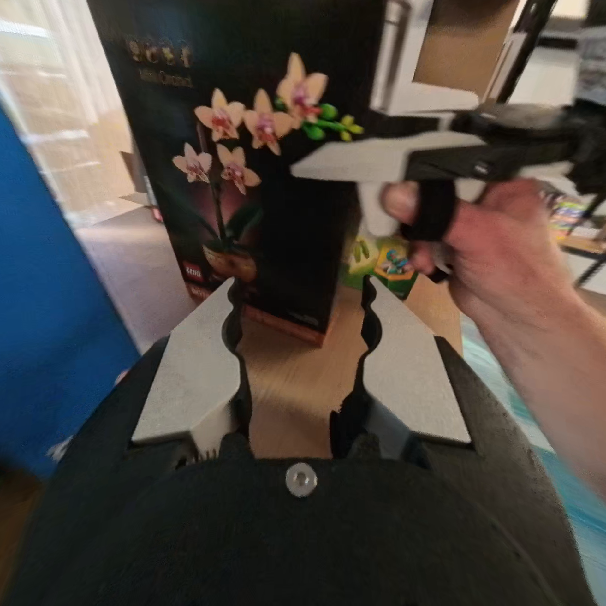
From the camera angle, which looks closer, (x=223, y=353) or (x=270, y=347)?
(x=223, y=353)

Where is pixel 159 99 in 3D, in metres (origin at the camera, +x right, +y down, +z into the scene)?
(-0.099, -0.140, 0.175)

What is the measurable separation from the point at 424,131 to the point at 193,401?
0.218m

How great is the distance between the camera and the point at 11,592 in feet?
0.132

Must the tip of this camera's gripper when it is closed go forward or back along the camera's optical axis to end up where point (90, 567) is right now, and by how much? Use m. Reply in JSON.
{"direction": "back", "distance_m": 0.112}

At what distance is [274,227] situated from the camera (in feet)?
0.681

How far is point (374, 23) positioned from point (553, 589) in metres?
0.191

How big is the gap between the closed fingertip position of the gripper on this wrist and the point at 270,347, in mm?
151

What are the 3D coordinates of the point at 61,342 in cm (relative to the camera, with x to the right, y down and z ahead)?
(-12.3, 2.0, 13.0)

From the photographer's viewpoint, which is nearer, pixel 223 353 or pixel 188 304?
pixel 223 353

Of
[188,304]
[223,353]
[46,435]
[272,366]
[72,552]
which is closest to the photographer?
[72,552]

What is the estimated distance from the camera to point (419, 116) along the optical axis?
0.178 m

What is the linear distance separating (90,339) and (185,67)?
17.2 cm

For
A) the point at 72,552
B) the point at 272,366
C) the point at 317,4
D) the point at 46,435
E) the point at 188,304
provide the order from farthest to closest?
1. the point at 188,304
2. the point at 272,366
3. the point at 46,435
4. the point at 317,4
5. the point at 72,552

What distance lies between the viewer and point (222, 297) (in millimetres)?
111

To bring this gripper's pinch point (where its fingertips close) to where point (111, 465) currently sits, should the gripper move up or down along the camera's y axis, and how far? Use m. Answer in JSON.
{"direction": "down", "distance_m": 0.051}

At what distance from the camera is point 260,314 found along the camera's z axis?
294mm

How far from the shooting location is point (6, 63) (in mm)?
802

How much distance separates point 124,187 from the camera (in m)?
1.000

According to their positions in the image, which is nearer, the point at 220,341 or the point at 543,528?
the point at 543,528

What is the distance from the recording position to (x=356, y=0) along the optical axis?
0.115m

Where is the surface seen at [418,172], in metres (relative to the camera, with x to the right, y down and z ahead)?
(0.063, -0.071, 0.137)

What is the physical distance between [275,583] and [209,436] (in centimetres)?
3.4

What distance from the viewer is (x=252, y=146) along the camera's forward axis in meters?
0.173

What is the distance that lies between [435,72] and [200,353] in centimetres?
51.0

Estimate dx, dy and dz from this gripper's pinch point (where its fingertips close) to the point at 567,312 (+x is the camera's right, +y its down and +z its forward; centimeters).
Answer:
(16.2, 2.1, 0.4)

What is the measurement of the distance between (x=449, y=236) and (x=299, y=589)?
0.168m
